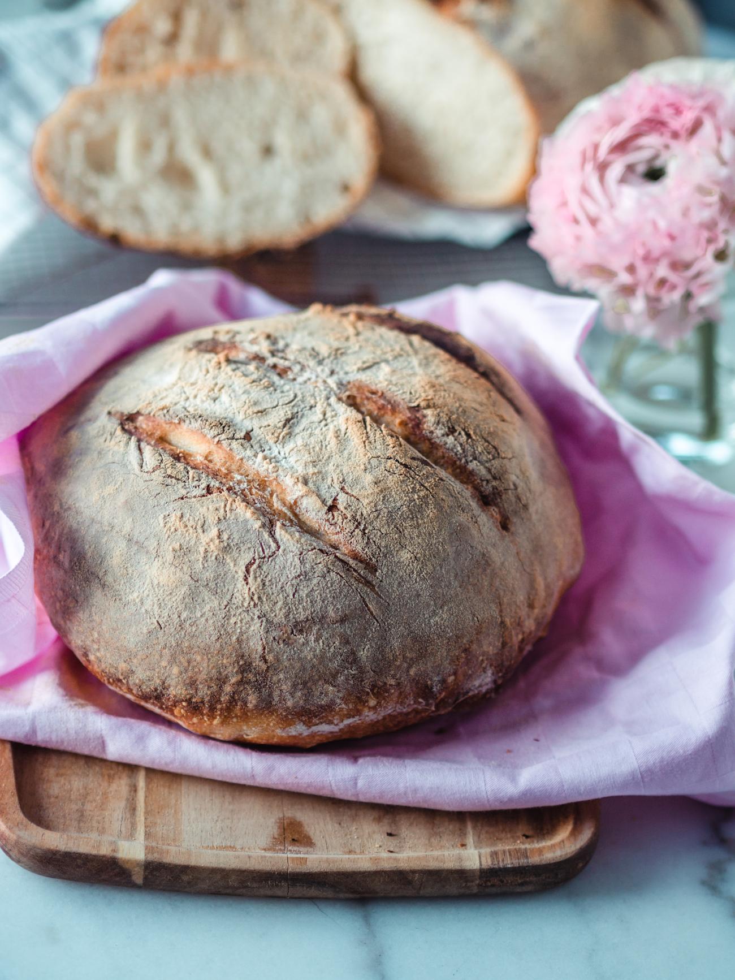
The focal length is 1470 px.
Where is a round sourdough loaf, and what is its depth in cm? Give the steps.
Pixel: (301, 525)
Opposite edges: (34, 529), (575, 521)
Apparent size = sqrt((575 - 34)**2 + (529 - 521)**2) = 541 px
Physical size ~ 21.5 cm
Depth = focal length * physical size / apparent size = 1470 * 21.5 / 541 = 58.4 cm
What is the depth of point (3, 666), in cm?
59.1
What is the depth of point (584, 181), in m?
0.654
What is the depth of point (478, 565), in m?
0.586
